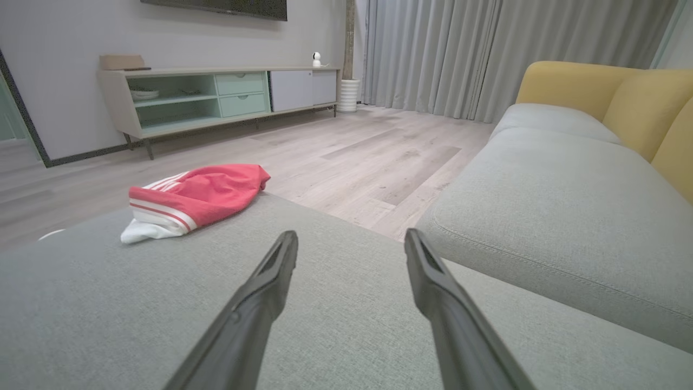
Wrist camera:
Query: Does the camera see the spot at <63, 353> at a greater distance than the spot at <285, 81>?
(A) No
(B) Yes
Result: A
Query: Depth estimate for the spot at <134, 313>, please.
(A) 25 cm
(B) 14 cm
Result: A
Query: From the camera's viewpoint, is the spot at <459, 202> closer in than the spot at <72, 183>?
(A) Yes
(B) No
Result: A
